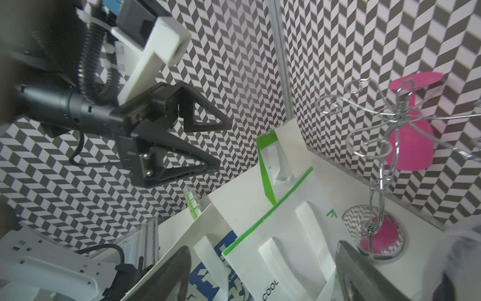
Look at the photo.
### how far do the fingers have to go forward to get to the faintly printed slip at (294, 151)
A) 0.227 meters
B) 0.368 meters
B)

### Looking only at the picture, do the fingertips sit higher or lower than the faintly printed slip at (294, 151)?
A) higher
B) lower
B)

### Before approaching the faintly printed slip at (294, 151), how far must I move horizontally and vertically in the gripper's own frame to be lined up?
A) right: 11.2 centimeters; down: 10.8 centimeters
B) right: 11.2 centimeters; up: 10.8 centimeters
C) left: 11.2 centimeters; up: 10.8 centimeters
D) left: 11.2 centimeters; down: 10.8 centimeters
A)

